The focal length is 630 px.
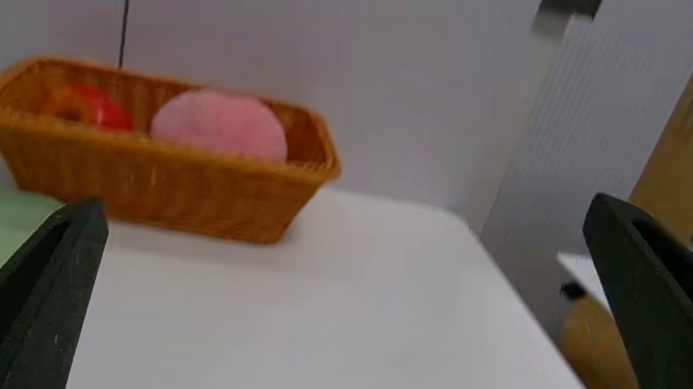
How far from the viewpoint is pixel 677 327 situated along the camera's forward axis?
0.099m

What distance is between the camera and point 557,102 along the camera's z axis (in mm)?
1758

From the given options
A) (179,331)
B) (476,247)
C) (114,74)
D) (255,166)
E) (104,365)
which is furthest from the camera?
(476,247)

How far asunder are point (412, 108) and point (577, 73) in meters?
1.187

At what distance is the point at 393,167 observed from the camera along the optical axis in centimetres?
72.1

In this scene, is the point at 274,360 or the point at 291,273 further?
the point at 291,273

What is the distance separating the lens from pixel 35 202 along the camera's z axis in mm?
484

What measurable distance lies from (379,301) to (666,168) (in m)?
2.939

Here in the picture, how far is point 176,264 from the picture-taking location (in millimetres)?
479

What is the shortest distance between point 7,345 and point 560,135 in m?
1.835

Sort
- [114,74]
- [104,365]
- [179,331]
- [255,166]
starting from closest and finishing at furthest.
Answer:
[104,365] < [179,331] < [255,166] < [114,74]

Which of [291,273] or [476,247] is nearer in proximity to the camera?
[291,273]

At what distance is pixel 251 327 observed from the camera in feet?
1.406

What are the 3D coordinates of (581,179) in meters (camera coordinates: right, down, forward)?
(0.662, -0.040, 1.851)

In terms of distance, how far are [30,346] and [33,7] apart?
0.588m

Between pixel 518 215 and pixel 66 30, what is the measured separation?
58.97 inches

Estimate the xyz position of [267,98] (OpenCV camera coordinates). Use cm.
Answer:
(-8.2, -9.7, 64.4)

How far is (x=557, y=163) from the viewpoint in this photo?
1825 millimetres

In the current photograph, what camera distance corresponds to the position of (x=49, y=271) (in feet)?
0.317

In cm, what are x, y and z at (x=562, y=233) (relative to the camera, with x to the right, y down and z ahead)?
(62.9, 12.0, 189.9)

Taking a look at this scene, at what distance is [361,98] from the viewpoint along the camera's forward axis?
26.83 inches

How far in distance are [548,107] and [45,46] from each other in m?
1.432

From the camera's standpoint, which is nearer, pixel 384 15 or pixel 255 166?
pixel 255 166
